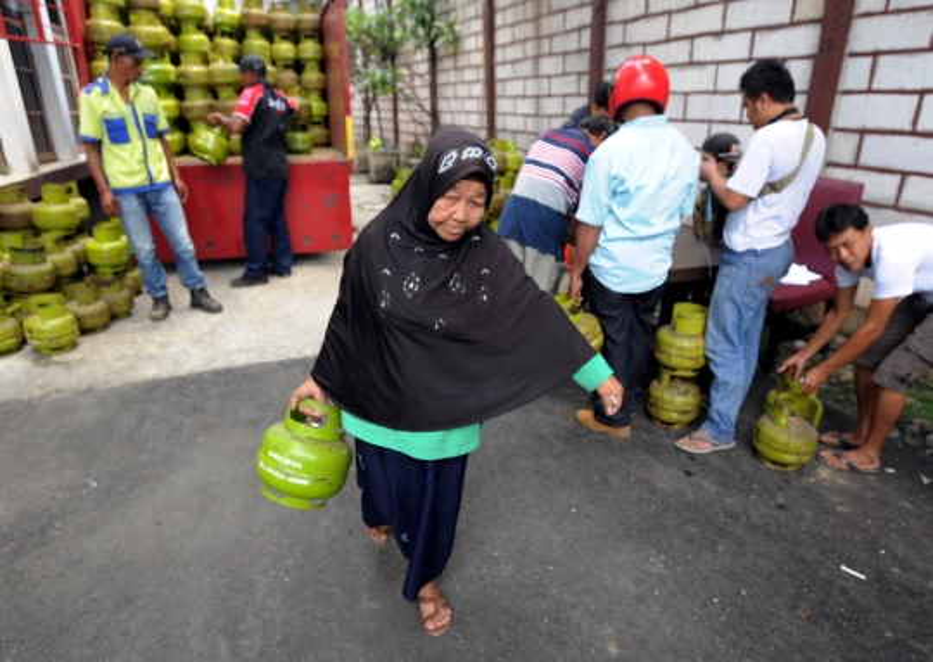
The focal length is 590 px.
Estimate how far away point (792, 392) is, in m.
3.012
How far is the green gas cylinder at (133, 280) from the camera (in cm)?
498.6
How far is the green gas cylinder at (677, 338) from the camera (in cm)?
323.4
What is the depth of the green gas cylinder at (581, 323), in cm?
316.6
